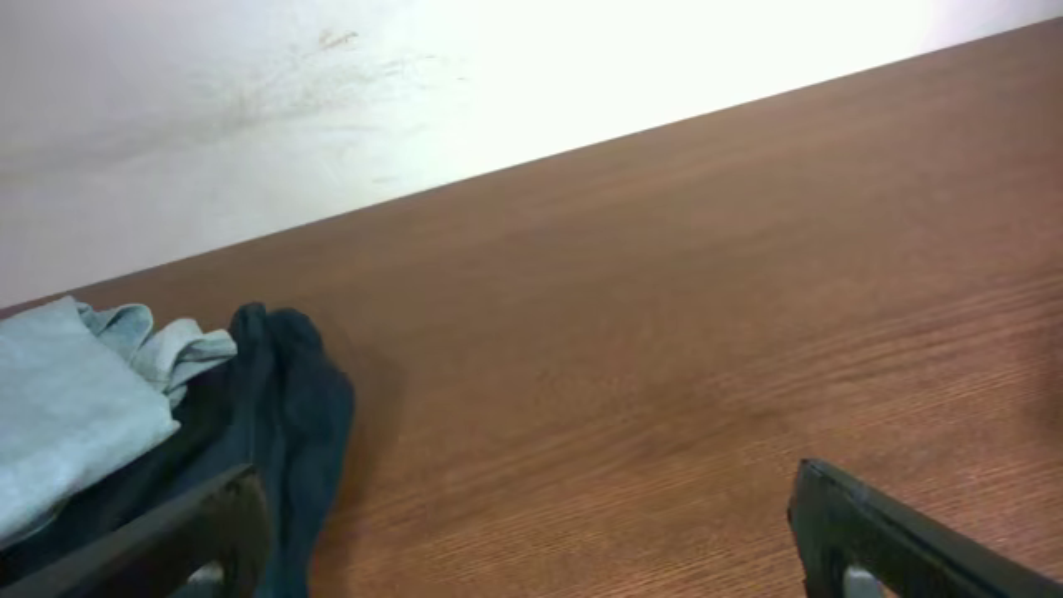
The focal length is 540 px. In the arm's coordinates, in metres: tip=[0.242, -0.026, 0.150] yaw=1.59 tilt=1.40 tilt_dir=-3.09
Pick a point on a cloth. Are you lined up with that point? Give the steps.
Cloth: pixel (263, 414)
Going straight down, the gripper lands: below the picture
Gap right in the picture ~ -0.178 m
Gap up in the picture ~ 0.149 m
Picture right, in the arm's axes = (cos(yaw), sin(yaw)) = (cos(1.59), sin(1.59)) = (-0.019, 1.000)
Picture up, in the arm's axes = (-sin(yaw), cos(yaw)) = (-1.000, -0.019)
Move = gap right * picture right + gap up * picture up = -0.178 * (-0.019, 1.000) + 0.149 * (-1.000, -0.019) = (-0.146, -0.181) m
Target = tip + move = (0.242, -0.026) + (-0.146, -0.181) = (0.096, -0.207) m
Length of the move = sqrt((-0.146)**2 + (-0.181)**2) = 0.233 m
Lined up (within 0.02 m)? 0.233 >= 0.02, so no
